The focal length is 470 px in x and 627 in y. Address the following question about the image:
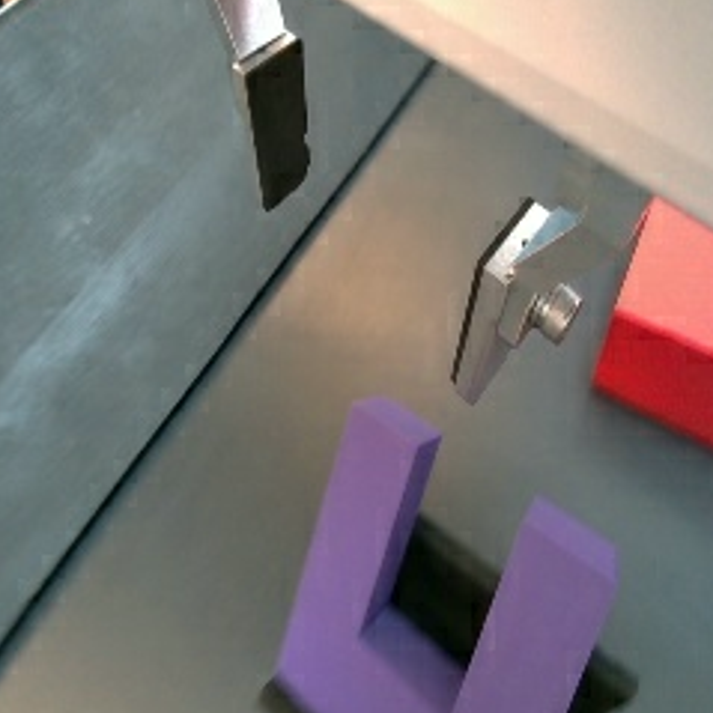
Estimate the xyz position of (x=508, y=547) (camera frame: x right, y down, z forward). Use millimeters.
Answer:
(79, 74, 242)

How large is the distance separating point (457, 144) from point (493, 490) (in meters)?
0.239

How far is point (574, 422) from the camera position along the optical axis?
0.881ft

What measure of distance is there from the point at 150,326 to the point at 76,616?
0.447 ft

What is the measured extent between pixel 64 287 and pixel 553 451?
30.3 centimetres

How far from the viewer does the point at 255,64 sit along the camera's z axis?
123 millimetres

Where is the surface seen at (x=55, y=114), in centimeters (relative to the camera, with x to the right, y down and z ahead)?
(-19.5, -11.8, 29.5)

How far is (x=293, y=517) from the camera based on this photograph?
0.266 metres

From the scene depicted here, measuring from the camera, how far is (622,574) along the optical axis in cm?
22.8

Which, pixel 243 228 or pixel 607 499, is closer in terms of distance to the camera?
pixel 607 499

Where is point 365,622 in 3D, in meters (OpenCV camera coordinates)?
(0.004, 0.079, 0.183)

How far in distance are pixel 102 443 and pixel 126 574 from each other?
0.206 ft

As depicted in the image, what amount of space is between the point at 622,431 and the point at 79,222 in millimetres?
342

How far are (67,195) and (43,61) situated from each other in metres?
0.069

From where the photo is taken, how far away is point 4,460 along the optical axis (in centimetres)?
25.9

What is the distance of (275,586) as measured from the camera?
24.9 cm

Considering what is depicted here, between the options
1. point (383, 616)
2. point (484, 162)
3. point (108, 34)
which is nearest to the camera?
point (383, 616)

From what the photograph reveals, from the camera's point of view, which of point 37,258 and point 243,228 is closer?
point 37,258

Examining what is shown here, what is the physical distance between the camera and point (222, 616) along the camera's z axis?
0.806ft

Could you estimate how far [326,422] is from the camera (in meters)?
0.292

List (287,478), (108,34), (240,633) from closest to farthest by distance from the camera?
(240,633) < (287,478) < (108,34)

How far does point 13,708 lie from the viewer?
0.780 feet

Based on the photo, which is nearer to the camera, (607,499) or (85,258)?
(607,499)
